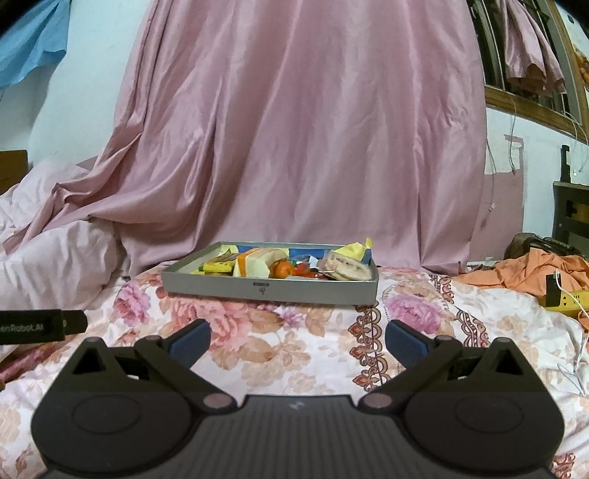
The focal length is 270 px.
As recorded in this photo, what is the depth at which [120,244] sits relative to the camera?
54.7cm

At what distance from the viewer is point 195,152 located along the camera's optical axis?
60.4 centimetres

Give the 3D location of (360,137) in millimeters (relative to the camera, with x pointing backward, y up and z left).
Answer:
(-619, 290, -154)

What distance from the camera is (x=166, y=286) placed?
0.424 meters

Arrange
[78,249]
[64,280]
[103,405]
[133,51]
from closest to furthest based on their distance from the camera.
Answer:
1. [103,405]
2. [64,280]
3. [78,249]
4. [133,51]

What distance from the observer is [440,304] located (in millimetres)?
380

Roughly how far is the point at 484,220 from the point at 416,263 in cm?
31.4

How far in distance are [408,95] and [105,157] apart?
835mm

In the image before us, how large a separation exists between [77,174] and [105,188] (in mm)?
277

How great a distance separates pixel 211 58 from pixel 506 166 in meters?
0.991

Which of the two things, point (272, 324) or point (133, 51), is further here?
point (133, 51)

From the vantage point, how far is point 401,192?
703mm

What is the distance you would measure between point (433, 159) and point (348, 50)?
0.371 meters

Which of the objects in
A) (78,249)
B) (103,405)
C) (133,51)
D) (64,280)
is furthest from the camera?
(133,51)

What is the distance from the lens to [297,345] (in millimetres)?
394

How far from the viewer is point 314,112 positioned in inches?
24.36

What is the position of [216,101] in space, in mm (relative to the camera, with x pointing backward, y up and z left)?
(-579, 381, 202)

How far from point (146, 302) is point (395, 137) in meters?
0.702

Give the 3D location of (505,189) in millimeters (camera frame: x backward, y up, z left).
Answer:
(-710, 224, -710)

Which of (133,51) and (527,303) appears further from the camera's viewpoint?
(133,51)

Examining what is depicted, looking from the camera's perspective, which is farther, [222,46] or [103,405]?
[222,46]

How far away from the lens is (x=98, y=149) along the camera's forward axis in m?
0.784

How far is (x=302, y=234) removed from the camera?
0.710 m
